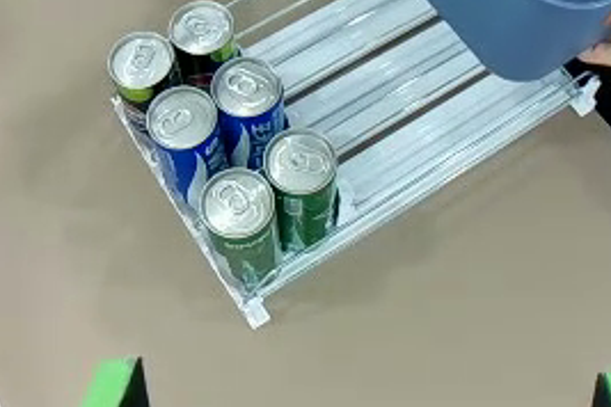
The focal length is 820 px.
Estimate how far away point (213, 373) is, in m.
0.644
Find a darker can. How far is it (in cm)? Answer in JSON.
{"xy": [202, 30], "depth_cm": 63.6}
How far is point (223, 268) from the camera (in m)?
0.667
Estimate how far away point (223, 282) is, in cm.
66.6
